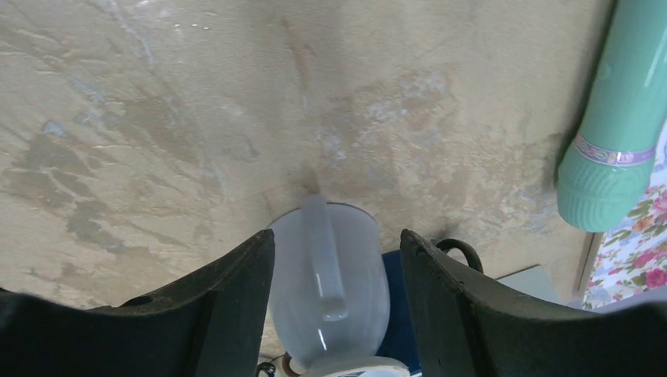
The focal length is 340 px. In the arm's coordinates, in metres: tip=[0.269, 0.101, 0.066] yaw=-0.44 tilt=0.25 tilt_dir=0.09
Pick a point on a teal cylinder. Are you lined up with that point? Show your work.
Teal cylinder: at (605, 168)
Going straight down, the gripper lands at: (313, 171)
Error right in the picture ≈ 0.157 m
Error up in the picture ≈ 0.007 m
Picture right, in the arm's axes = (cos(yaw), sin(yaw)) = (cos(-0.44), sin(-0.44)) = (0.905, -0.426)
Picture up, in the arm's axes = (-sin(yaw), cos(yaw)) = (0.426, 0.905)
Move = error right · picture right + error up · picture up = 0.157 · (0.905, -0.426) + 0.007 · (0.426, 0.905) = (0.145, -0.061) m
New position = tip + move = (0.269, 0.101) + (0.145, -0.061) = (0.414, 0.040) m
Distance to move = √(0.145² + (-0.061)²) = 0.157 m
Lined up (within 0.02 m)? 0.157 ≥ 0.02, so no
